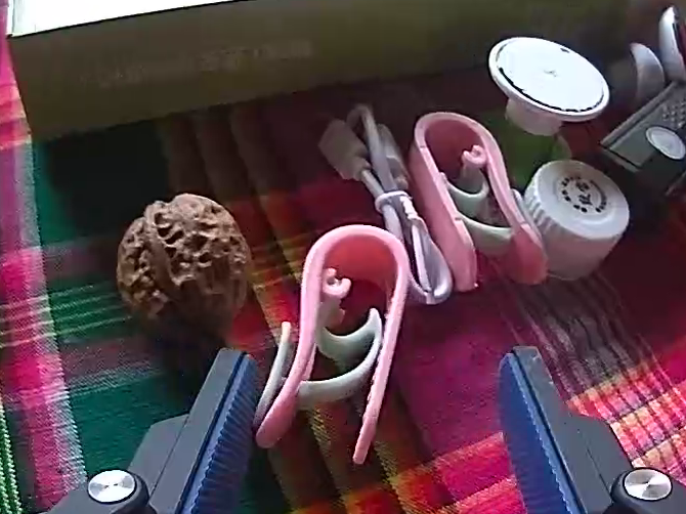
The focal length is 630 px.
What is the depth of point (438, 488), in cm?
11.8
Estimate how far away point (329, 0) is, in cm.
16.3
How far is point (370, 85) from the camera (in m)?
0.195
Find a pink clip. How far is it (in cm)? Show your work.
Position in the image: (451, 142)
Edge pixels: (429, 113), (496, 260)
Apparent size = sqrt((496 - 429)^2 + (260 - 113)^2) = 162 px
Actual size: about 4.1 cm
Distance from the camera = focal length * actual size / apparent size = 630 * 4.1 / 162 = 15.9 cm
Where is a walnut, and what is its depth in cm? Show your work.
Position in the image: (183, 258)
Edge pixels: (173, 327), (196, 195)
Apparent size = sqrt((196 - 173)^2 + (327 - 195)^2) = 134 px
Actual size: about 2.8 cm
Distance from the camera = focal length * actual size / apparent size = 630 * 2.8 / 134 = 13.2 cm
